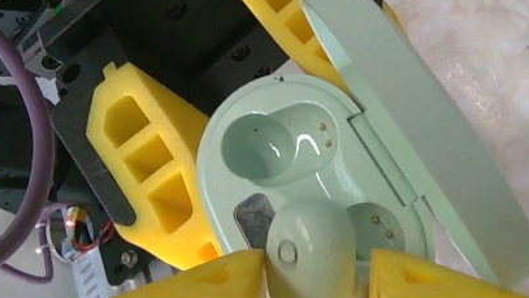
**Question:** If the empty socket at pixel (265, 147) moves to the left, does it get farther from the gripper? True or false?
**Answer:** true

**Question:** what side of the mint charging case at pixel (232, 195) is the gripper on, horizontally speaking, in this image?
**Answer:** right

